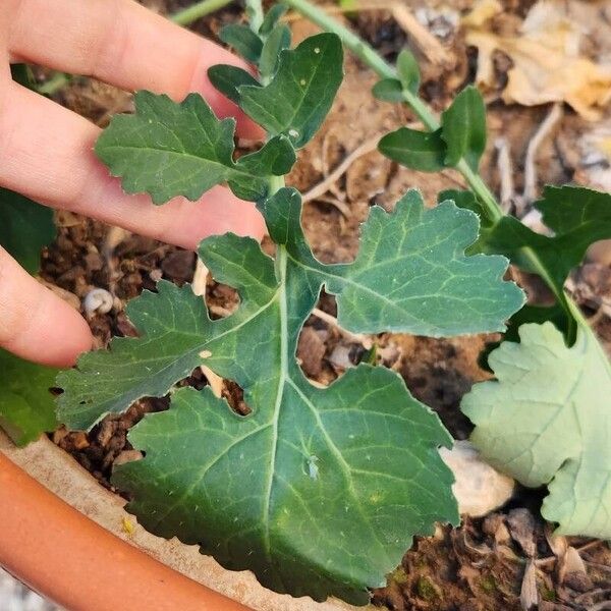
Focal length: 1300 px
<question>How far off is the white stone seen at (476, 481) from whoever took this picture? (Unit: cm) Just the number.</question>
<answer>33.9</answer>
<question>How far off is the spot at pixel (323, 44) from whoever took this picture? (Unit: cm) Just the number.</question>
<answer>31.1</answer>
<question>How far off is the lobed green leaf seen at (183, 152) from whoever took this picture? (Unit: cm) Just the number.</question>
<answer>31.9</answer>
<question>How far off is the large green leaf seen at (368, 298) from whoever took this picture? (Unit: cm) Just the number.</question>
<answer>30.3</answer>
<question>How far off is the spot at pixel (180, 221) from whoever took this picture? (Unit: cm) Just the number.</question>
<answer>34.7</answer>
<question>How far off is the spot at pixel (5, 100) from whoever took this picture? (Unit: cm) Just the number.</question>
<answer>32.8</answer>
